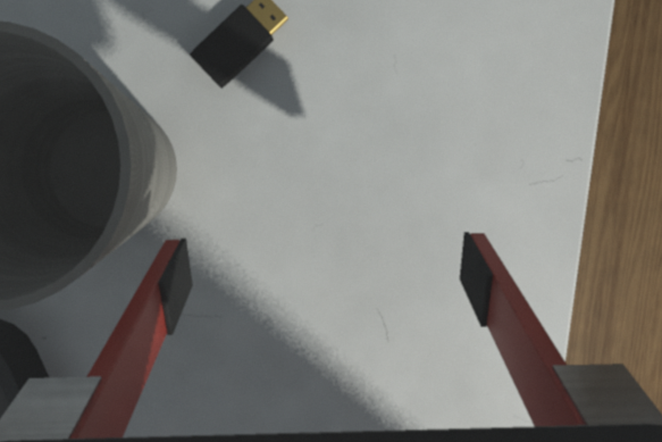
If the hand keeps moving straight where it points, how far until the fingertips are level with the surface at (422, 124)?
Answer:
7.9 cm
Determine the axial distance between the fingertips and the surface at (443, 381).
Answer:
3.4 cm
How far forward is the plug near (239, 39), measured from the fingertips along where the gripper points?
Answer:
8.7 cm
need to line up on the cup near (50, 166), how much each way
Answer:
left: 12.4 cm, up: 0.6 cm
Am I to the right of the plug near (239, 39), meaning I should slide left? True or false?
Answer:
true
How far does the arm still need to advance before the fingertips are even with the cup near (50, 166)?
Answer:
7.0 cm
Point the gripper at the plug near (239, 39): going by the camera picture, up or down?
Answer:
up
